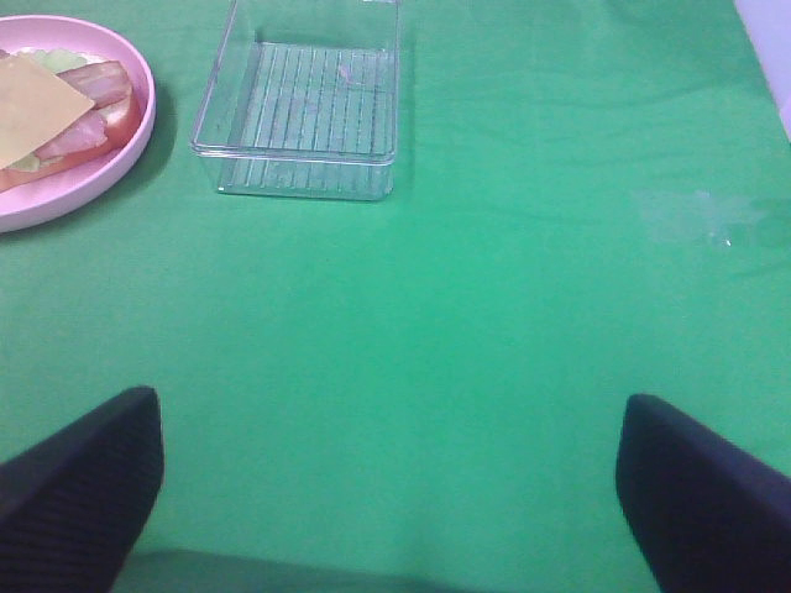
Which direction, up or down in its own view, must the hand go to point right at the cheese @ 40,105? Up, as the camera sees it.
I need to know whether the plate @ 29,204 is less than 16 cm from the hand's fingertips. no
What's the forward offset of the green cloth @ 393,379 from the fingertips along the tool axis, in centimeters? About 21.4 cm, forward only.
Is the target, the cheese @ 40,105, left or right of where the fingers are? Easy: left.
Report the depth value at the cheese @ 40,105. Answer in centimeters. I'd estimate 42.8 cm.
